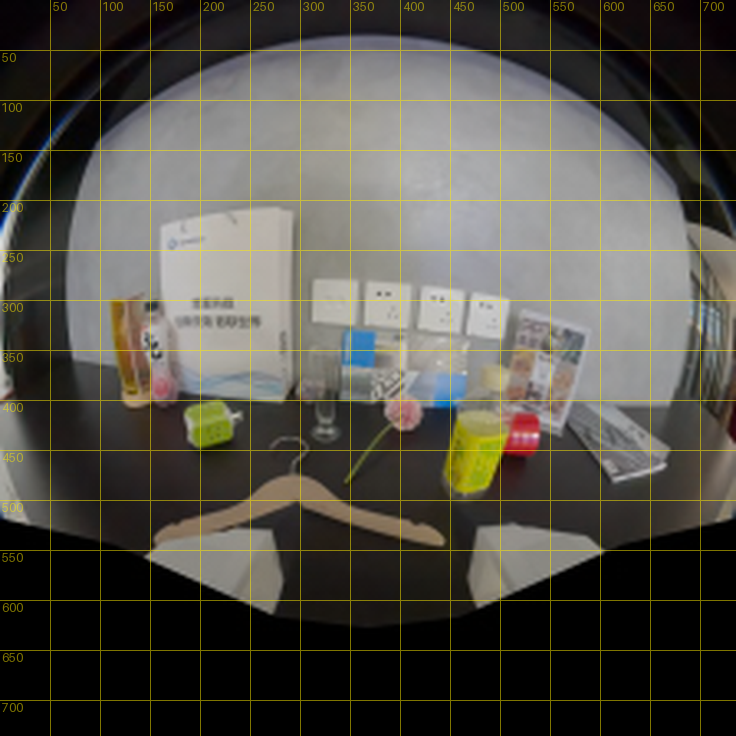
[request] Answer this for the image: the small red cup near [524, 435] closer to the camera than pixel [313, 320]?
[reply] Yes.
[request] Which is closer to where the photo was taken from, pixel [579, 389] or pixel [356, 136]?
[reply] From the camera's viewpoint, the closer of pixel [579, 389] and pixel [356, 136] is pixel [356, 136].
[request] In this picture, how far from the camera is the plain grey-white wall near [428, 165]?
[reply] From the viewpoint of this photo, the plain grey-white wall near [428, 165] is 433 mm away.
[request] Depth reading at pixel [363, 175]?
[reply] The photo places pixel [363, 175] at a depth of 446 mm.
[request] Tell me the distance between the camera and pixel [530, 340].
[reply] Relative to the camera, pixel [530, 340] sits at a depth of 483 mm.
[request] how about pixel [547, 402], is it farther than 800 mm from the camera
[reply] No.
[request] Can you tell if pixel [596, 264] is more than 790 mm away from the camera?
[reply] No.
